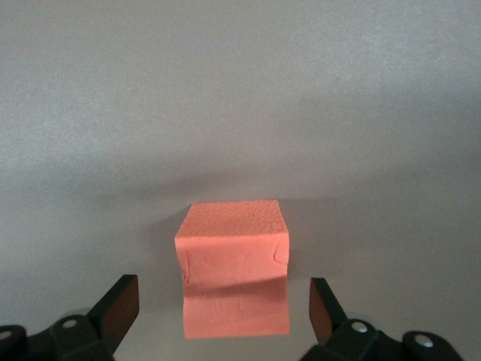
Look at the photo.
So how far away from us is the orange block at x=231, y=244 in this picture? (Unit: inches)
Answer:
Roughly 5.8in.
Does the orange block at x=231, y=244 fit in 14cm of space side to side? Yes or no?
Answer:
Yes.
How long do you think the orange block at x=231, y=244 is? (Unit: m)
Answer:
Roughly 0.080m.
